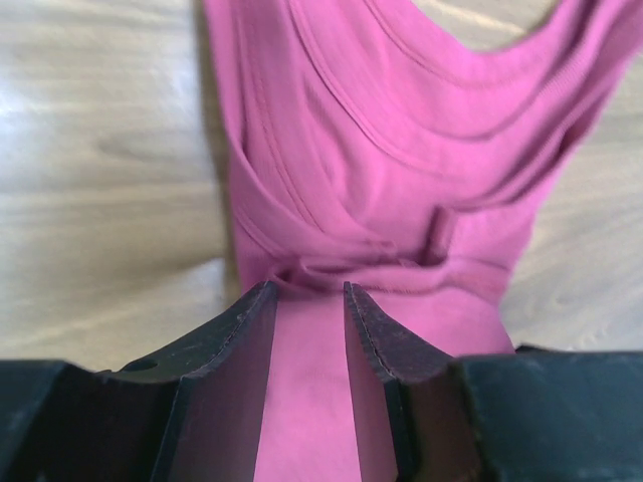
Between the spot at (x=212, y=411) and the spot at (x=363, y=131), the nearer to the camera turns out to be the spot at (x=212, y=411).
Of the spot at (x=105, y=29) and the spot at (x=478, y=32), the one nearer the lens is the spot at (x=105, y=29).
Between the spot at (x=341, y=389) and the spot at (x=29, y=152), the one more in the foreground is the spot at (x=29, y=152).
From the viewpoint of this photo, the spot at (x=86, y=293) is 5.8 in away.
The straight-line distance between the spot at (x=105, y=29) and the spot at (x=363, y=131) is 4.1 in.
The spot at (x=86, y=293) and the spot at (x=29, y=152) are 2.1 in apart.
